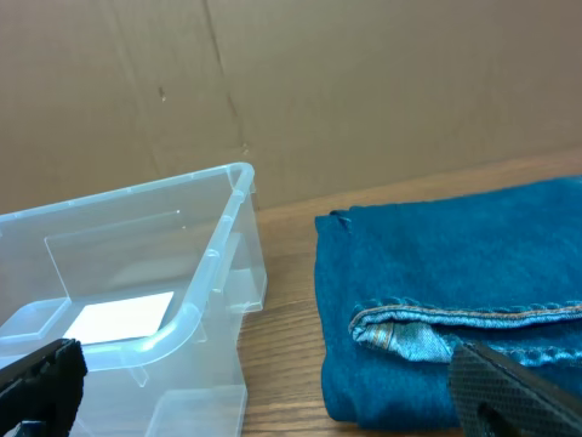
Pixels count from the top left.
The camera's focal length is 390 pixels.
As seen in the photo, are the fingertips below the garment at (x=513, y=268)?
Yes
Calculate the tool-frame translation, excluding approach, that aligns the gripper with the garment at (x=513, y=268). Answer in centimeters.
Right by 18.9 cm, then down by 9.0 cm
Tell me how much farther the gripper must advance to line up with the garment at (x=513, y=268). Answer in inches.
7.3 in
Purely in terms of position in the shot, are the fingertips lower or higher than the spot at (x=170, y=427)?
Higher
